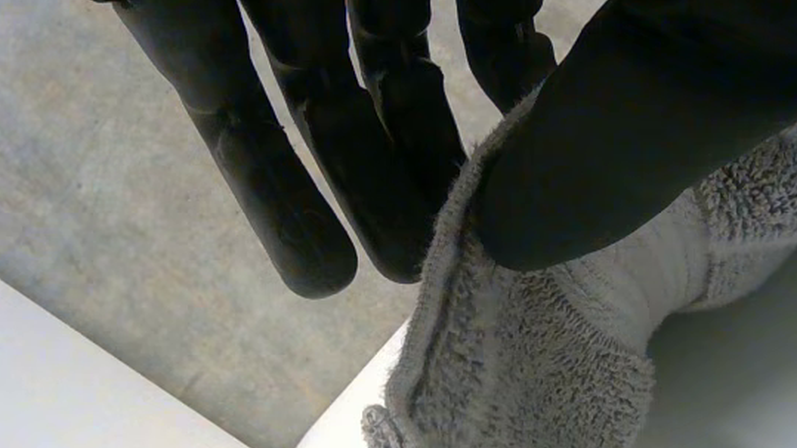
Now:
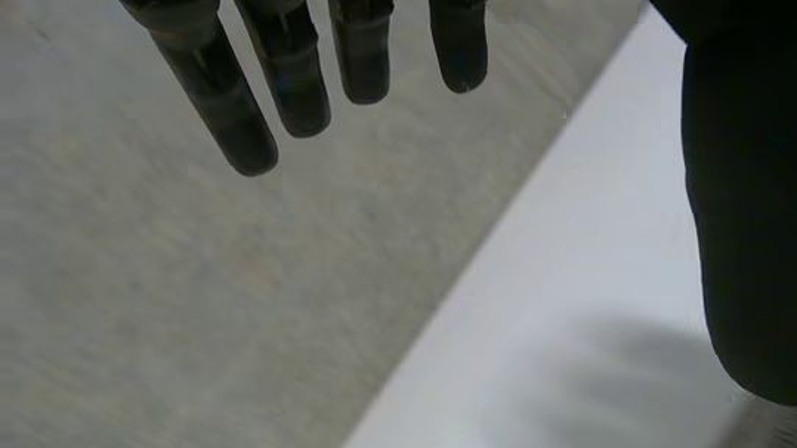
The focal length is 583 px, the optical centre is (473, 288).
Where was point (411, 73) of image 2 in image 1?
[462, 68]
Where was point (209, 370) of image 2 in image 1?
[281, 282]
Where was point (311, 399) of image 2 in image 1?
[354, 316]
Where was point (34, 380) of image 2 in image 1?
[157, 272]
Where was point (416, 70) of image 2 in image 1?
[466, 66]
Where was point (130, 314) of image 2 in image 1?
[229, 232]
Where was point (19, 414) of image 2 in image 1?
[144, 296]
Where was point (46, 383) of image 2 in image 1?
[164, 276]
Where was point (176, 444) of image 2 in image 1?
[251, 335]
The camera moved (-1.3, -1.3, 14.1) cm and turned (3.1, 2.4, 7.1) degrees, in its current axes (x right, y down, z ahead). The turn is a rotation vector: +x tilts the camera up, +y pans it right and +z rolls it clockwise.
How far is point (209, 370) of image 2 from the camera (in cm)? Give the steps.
In image 1: (281, 282)
Lens distortion: small
Without the rotation = (281, 282) rotated by (-3.1, -2.4, -7.1) degrees = (256, 339)
Shift in x = 256 − 209 = 47 px
Pixels from centre = 256 − 473 = -217 px
Depth = (focal length × move right − pixels from centre × move ahead) ÷ shift = (583 × (-1.3) − (-217) × 14.1) ÷ 47 = (-757.9 − (-3059.7)) ÷ 47 = 2301.8 ÷ 47 = 49.0 cm
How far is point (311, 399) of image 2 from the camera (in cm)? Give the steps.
In image 1: (354, 316)
Lens distortion: small
Without the rotation = (354, 316) rotated by (-3.1, -2.4, -7.1) degrees = (334, 364)
Shift in y = 364 − 399 = -35 px
Pixels from centre = 364 − 288 = 76 px
Depth = (focal length × move down − pixels from centre × move ahead) ÷ shift = (583 × (-1.3) − 76 × 14.1) ÷ (-35) = (-757.9 − 1071.6) ÷ (-35) = -1829.5 ÷ (-35) = 52.3 cm
